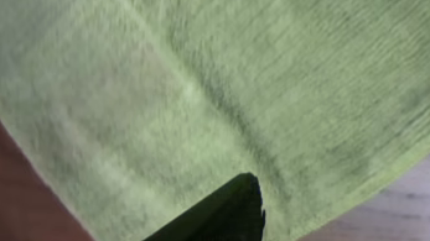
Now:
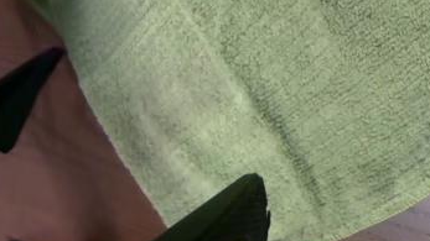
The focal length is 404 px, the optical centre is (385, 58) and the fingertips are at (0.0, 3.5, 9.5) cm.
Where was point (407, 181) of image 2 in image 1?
[383, 158]
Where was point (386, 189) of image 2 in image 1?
[359, 171]
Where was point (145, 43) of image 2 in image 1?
[70, 37]
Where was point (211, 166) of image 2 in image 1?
[155, 170]
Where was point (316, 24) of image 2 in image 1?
[278, 0]
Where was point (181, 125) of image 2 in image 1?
[117, 127]
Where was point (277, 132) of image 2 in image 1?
[235, 122]
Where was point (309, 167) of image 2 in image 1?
[272, 158]
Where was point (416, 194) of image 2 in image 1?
[395, 170]
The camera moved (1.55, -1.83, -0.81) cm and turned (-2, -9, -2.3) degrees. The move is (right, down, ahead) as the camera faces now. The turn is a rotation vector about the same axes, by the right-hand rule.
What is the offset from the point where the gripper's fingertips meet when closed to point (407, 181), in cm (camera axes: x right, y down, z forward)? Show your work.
Same point in image 1: (383, 158)
Lens distortion: small
Corrected for the turn = (383, 158) rotated by (2, 9, 2.3) degrees = (443, 145)
Shift in x = 443 - 407 = 36 px
Pixels from centre = 443 - 385 = 58 px
Depth = (focal length * move right - pixels from centre * move ahead) / shift = (404 * 1.55 - 58 * (-0.81)) / 36 = (626.2 - (-46.98)) / 36 = 673.18 / 36 = 18.7 cm
Right of the camera = (x - centre x) * depth / focal length = (407 - 385) * 18.7 / 404 = 1.0 cm
Down from the camera = (y - centre y) * depth / focal length = (181 - 58) * 18.7 / 404 = 5.7 cm
Offset = (right, down, depth) - fingertips = (1.0, 5.7, 18.7) - (0.0, 3.5, 9.5) = (1.0, 2.2, 9.2) cm
Between the fingers? no
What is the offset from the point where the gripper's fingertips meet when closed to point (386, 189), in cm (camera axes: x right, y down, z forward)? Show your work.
Same point in image 1: (359, 171)
Lens distortion: small
Corrected for the turn = (359, 171) rotated by (2, 9, 2.3) degrees = (418, 156)
Shift in y = 156 - 189 = -33 px
Pixels from centre = 156 - 58 = 98 px
Depth = (focal length * move down - pixels from centre * move ahead) / shift = (404 * (-1.83) - 98 * (-0.81)) / (-33) = (-739.32 - (-79.38)) / (-33) = -659.94 / (-33) = 20.0 cm
Right of the camera = (x - centre x) * depth / focal length = (386 - 385) * 20.0 / 404 = 0.0 cm
Down from the camera = (y - centre y) * depth / focal length = (189 - 58) * 20.0 / 404 = 6.5 cm
Offset = (right, down, depth) - fingertips = (0.0, 6.5, 20.0) - (0.0, 3.5, 9.5) = (0.0, 3.0, 10.5) cm
Between the fingers? no
